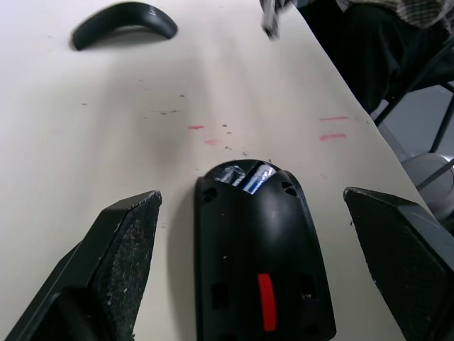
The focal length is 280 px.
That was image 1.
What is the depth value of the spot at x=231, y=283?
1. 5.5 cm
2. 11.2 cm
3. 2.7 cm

2

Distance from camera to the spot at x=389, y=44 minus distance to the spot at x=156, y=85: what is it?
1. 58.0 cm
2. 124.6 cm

1

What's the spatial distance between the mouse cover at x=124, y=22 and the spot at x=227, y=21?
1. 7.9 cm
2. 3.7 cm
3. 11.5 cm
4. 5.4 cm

3

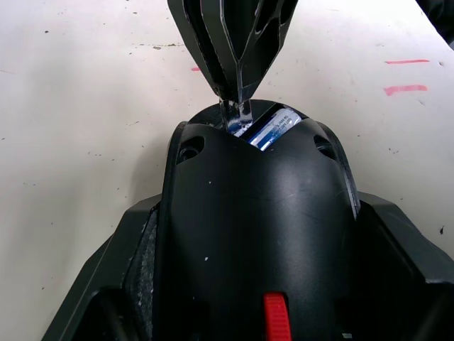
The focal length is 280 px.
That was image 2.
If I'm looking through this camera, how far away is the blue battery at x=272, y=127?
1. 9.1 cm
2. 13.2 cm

1

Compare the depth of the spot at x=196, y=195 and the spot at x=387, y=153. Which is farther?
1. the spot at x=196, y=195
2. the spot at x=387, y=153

2

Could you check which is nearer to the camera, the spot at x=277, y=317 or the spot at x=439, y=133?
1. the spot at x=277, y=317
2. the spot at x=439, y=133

1

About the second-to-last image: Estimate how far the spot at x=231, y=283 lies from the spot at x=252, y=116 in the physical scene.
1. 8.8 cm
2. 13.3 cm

2

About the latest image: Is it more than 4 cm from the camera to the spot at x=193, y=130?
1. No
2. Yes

2

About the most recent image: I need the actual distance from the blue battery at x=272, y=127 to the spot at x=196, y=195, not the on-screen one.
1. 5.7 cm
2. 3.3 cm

2

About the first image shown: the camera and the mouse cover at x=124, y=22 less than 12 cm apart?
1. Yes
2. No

2

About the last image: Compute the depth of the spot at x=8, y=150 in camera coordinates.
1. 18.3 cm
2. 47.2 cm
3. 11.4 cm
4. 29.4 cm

3

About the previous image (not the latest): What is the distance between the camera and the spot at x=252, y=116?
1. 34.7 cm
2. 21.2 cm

2

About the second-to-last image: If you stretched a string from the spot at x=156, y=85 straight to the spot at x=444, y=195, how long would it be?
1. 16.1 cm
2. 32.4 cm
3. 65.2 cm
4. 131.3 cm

2

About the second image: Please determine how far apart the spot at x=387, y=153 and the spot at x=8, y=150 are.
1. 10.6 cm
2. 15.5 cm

2

